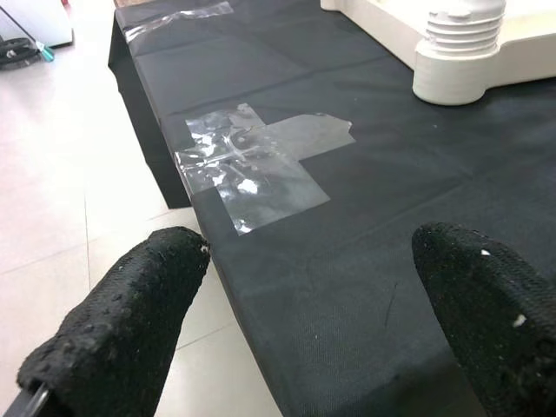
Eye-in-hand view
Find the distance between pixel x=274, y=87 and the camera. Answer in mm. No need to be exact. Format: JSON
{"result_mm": 352}
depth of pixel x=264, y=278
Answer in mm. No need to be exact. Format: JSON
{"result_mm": 181}
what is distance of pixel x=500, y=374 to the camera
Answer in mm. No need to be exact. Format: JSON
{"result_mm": 66}
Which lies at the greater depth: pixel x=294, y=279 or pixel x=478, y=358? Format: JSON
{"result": "pixel x=294, y=279"}
